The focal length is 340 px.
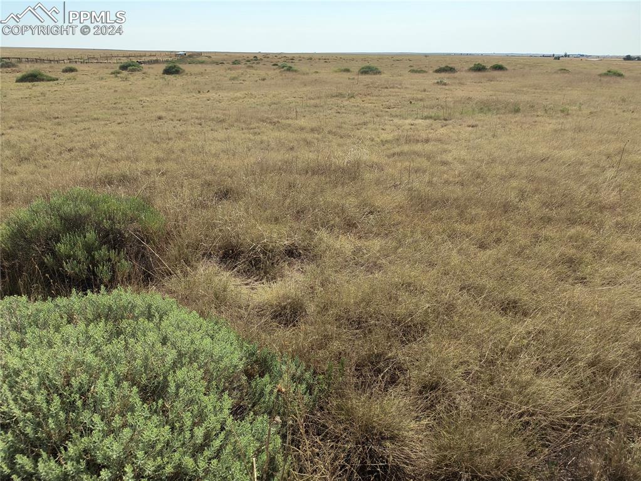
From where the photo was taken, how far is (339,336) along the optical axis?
256cm

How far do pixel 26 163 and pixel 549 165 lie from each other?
401 inches

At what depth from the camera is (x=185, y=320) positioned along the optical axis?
6.67ft

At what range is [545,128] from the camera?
9760mm

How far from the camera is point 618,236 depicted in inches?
161

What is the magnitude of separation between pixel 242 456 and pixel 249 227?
2.92 m

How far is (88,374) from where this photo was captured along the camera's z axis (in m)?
1.49

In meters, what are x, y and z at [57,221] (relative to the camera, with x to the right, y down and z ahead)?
(-2.65, -0.19, 3.47)

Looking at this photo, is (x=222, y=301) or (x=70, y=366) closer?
(x=70, y=366)

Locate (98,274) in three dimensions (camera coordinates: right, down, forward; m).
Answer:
(-2.02, 0.31, 3.13)

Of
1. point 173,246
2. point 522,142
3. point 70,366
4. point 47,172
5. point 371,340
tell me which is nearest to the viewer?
point 70,366

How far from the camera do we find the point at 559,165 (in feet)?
21.2

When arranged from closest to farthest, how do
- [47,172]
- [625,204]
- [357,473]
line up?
[357,473]
[625,204]
[47,172]

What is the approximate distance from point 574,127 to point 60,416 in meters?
12.2

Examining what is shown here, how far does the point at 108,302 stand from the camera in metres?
2.10

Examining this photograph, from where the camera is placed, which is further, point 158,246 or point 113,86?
point 113,86

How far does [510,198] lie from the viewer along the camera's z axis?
5033 mm

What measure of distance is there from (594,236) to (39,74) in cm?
3339

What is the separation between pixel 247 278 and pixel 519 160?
6.10 metres

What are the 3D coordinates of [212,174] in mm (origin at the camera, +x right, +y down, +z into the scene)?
(-1869, -1141, 5971)

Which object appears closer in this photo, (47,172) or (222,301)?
(222,301)

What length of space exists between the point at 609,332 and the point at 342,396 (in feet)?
6.77

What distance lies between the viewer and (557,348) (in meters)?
2.41
